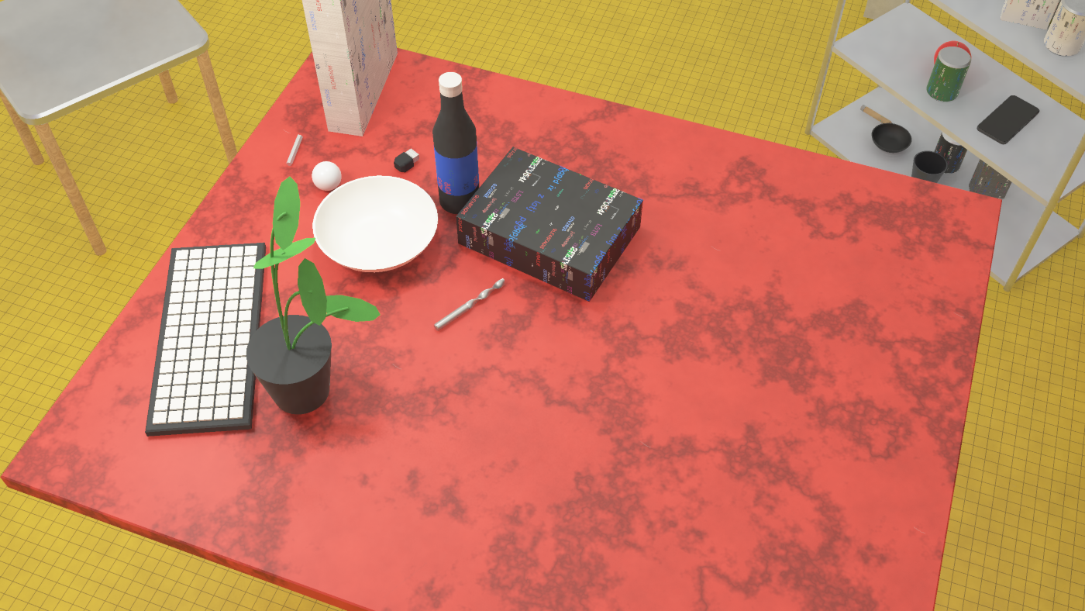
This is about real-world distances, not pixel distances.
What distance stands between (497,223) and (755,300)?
37.0 centimetres

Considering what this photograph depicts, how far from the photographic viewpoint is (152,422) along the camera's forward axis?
144.3 centimetres

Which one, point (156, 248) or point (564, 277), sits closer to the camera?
point (564, 277)

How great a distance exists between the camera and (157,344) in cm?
151.8

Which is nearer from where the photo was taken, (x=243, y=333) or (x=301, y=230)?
(x=243, y=333)

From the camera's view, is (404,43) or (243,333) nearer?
(243,333)

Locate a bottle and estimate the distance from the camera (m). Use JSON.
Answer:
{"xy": [455, 147], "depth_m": 1.566}

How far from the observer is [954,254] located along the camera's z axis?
1.631 metres

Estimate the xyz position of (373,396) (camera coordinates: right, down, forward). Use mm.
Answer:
(-217, 117, 1484)

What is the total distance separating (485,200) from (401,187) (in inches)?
5.28

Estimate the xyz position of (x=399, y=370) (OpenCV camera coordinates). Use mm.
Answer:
(-188, 85, 1509)

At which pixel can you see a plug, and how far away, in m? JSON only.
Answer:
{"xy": [405, 160], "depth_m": 1.712}

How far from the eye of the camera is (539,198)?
1.613 m

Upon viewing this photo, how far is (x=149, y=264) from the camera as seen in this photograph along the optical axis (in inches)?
109.07

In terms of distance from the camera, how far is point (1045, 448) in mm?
2471

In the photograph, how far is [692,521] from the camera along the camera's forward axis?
1379 mm

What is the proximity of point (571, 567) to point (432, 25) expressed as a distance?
2286 mm

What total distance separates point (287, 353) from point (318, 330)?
4.7cm

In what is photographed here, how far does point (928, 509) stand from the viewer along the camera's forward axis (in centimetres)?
139.0
